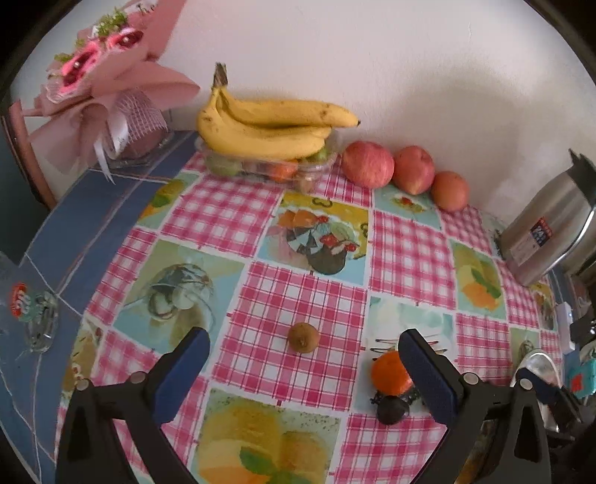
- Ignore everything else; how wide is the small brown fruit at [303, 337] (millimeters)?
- about 27 mm
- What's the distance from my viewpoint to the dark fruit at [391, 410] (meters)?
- about 0.151 m
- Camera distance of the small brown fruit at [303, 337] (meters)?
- about 0.175 m
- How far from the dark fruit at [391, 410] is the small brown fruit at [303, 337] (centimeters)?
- about 10.0 cm
